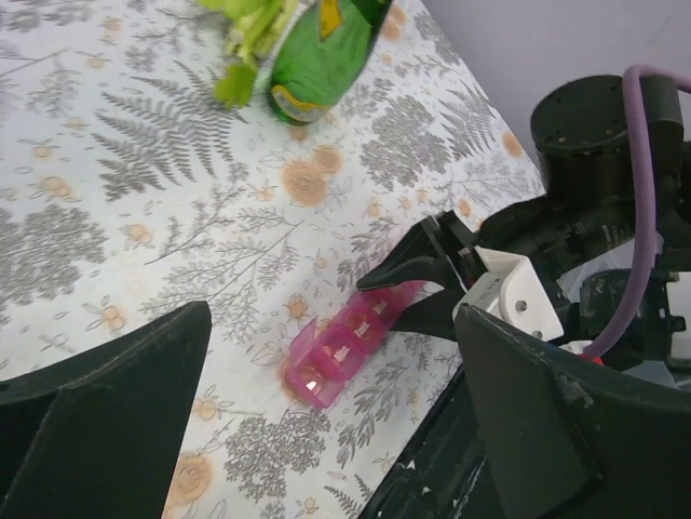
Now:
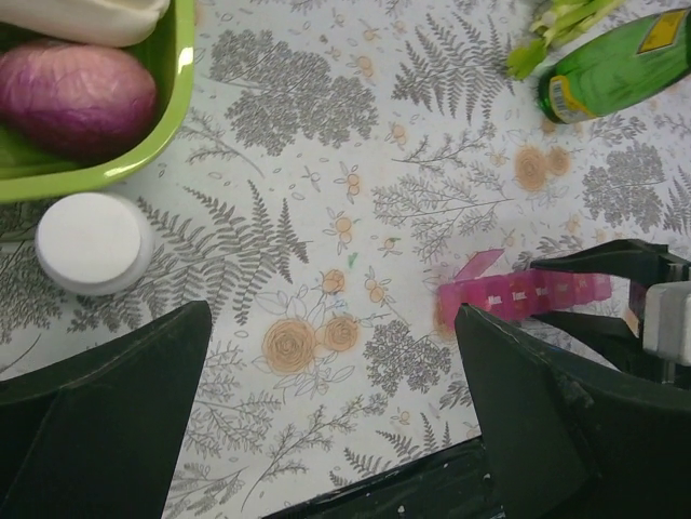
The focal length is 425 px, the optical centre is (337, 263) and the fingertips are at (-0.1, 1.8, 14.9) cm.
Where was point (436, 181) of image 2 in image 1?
[209, 254]
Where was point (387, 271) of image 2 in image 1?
[206, 379]
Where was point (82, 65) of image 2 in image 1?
out of view
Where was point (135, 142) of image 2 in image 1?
out of view
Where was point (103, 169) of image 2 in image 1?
out of view
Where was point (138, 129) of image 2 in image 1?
out of view
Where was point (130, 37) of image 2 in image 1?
out of view
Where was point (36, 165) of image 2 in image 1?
out of view
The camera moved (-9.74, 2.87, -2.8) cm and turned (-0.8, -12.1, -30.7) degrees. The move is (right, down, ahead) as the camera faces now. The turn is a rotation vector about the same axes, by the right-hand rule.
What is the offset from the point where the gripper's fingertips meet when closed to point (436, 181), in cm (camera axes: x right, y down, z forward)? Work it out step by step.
Match in image 1: (209, 254)
Lens distortion: small
Without the rotation = (209, 254) rotated by (0.8, 12.1, 30.7) degrees = (321, 210)
Disparity in x = 321 - 436 = -115 px
Pixels from centre = 321 - 337 = -16 px
Depth = (focal length * move right - pixels from centre * move ahead) / disparity = (425 * (-9.74) - (-16) * (-2.8)) / (-115) = (-4139.5 - 44.8) / (-115) = -4184.3 / (-115) = 36.4 cm
Right of the camera = (x - centre x) * depth / focal length = (436 - 337) * 36.4 / 425 = 8.5 cm
Down from the camera = (y - centre y) * depth / focal length = (181 - 263) * 36.4 / 425 = -7.0 cm
From the fingertips = (right, down, depth) - fingertips = (8.5, -7.0, 36.4) - (-0.1, 1.8, 14.9) = (8.6, -8.8, 21.5) cm
Between the fingers? no
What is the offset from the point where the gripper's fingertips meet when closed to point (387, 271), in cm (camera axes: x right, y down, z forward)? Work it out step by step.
Match in image 1: (206, 379)
Lens distortion: small
Without the rotation = (206, 379) rotated by (0.8, 12.1, 30.7) degrees = (259, 311)
Disparity in x = 259 - 387 = -128 px
Pixels from centre = 259 - 337 = -78 px
Depth = (focal length * move right - pixels from centre * move ahead) / disparity = (425 * (-9.74) - (-78) * (-2.8)) / (-128) = (-4139.5 - 218.4) / (-128) = -4357.9 / (-128) = 34.0 cm
Right of the camera = (x - centre x) * depth / focal length = (387 - 337) * 34.0 / 425 = 4.0 cm
Down from the camera = (y - centre y) * depth / focal length = (271 - 263) * 34.0 / 425 = 0.6 cm
From the fingertips = (right, down, depth) - fingertips = (4.0, 0.6, 34.0) - (-0.1, 1.8, 14.9) = (4.1, -1.2, 19.1) cm
Between the fingers? no
